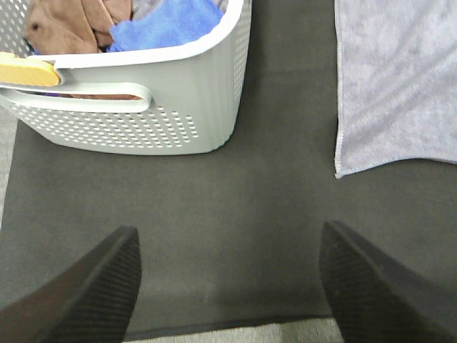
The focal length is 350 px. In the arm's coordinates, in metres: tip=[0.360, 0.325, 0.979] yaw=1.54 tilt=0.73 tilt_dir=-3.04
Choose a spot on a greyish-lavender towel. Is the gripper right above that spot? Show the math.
Greyish-lavender towel: at (397, 46)
Going straight down, the gripper lands at: (249, 276)
Error right in the image ≈ 0.185 m
Error up in the image ≈ 0.270 m
Image right, in the arm's axes = (cos(yaw), sin(yaw)) = (cos(1.54), sin(1.54)) = (0.031, 1.000)
Image up, in the arm's axes = (-sin(yaw), cos(yaw)) = (-1.000, 0.031)
Move = error right × image right + error up × image up = 0.185 × (0.031, 1.000) + 0.270 × (-1.000, 0.031) = (-0.264, 0.193) m
Target = tip + move = (0.360, 0.325) + (-0.264, 0.193) = (0.096, 0.518) m
Length of the move = √((-0.264)² + 0.193²) = 0.327 m
Lined up (within 0.02 m)? 0.327 ≥ 0.02, so no
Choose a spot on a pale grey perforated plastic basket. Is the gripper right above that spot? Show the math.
Pale grey perforated plastic basket: at (188, 85)
Going straight down, the gripper lands at: (249, 276)
Error right in the image ≈ -0.039 m
Error up in the image ≈ 0.128 m
Image right, in the arm's axes = (cos(yaw), sin(yaw)) = (cos(1.54), sin(1.54)) = (0.031, 1.000)
Image up, in the arm's axes = (-sin(yaw), cos(yaw)) = (-1.000, 0.031)
Move = error right × image right + error up × image up = -0.039 × (0.031, 1.000) + 0.128 × (-1.000, 0.031) = (-0.129, -0.035) m
Target = tip + move = (0.360, 0.325) + (-0.129, -0.035) = (0.231, 0.290) m
Length of the move = √((-0.129)² + (-0.035)²) = 0.134 m
Lined up (within 0.02 m)? 0.134 ≥ 0.02, so no
